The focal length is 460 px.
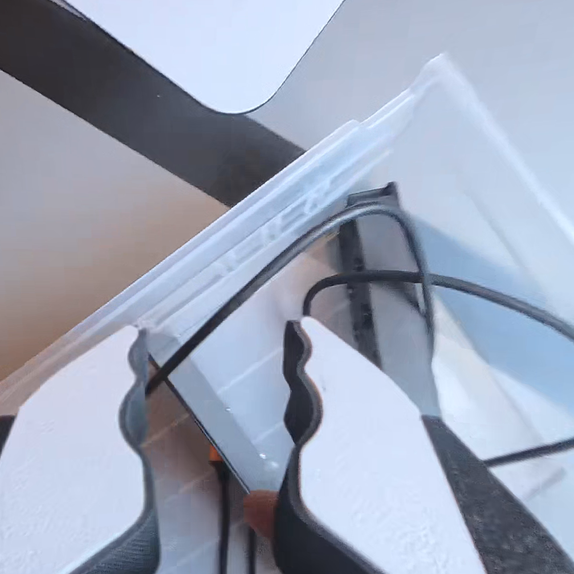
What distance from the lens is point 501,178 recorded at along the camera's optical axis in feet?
0.575

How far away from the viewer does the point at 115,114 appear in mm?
269

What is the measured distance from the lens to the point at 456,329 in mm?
268

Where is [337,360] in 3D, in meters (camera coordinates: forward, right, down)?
(0.111, 0.011, 0.019)

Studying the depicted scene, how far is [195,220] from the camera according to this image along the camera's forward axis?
267 mm

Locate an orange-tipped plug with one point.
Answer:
(214, 455)

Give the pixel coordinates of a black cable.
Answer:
[573, 332]

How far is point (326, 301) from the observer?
10.34 inches

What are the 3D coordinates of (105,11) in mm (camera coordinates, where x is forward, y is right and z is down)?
(272, -104, -149)

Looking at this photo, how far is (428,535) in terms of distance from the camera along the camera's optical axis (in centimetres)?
6.8

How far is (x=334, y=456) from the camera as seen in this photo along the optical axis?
81 mm

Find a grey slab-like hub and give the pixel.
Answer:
(224,416)

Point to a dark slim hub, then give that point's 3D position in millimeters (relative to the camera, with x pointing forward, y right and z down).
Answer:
(363,263), at (219, 32, -7)

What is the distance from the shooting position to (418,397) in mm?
197
